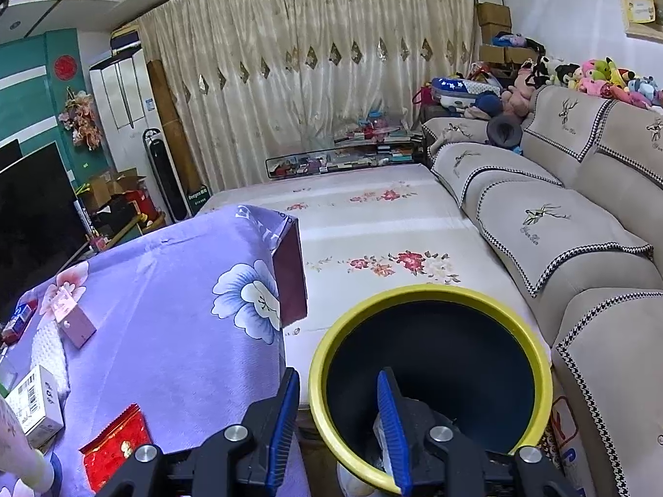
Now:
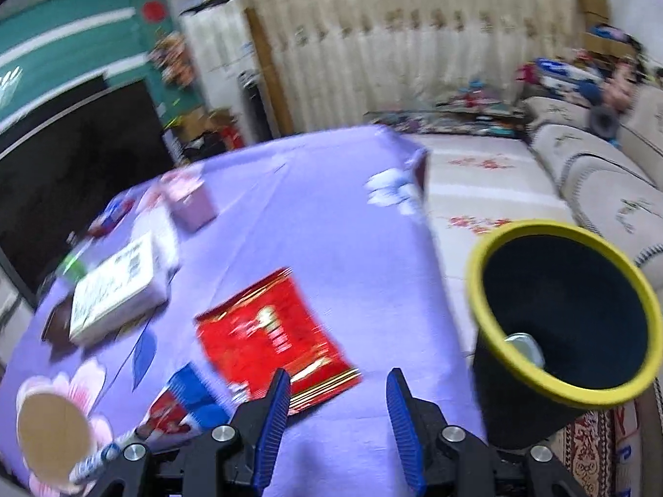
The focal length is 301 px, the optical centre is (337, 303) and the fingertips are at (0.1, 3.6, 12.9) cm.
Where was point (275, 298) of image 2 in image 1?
[130, 434]
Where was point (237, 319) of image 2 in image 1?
[107, 452]
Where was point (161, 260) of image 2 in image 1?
[53, 389]
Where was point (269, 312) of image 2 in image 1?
[127, 447]
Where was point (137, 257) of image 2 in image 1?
[32, 390]
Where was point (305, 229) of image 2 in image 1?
[158, 347]
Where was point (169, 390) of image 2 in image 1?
out of view
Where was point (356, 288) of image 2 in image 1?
[190, 421]
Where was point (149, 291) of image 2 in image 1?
[46, 423]
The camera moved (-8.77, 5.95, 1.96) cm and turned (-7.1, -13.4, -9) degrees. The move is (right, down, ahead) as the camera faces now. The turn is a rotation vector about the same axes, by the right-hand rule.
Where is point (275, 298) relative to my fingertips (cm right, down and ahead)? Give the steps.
Same point in image 1: (130, 434)
Lens distortion: too large to triangulate
Depth ~ 20.3 cm
Right of the camera = (x - centre x) * depth / focal length = (275 - 337) * 20.3 / 301 = -4.2 cm
Down from the camera = (y - centre y) * depth / focal length = (298 - 303) * 20.3 / 301 = -0.3 cm
Offset = (right, down, depth) - fingertips = (-4.2, -0.3, 20.3) - (0.1, 3.6, 12.9) = (-4.3, -3.9, 7.4) cm
Between the fingers? no
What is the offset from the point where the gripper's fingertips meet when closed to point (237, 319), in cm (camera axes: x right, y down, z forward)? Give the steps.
Same point in image 1: (107, 452)
Lens distortion: too large to triangulate
Depth ~ 19.7 cm
Right of the camera ~ -6.8 cm
Down from the camera ~ 1.1 cm
Offset = (right, down, depth) - fingertips = (-6.8, 1.1, 19.7) - (0.1, 3.6, 12.9) = (-6.9, -2.5, 6.8) cm
Between the fingers? no
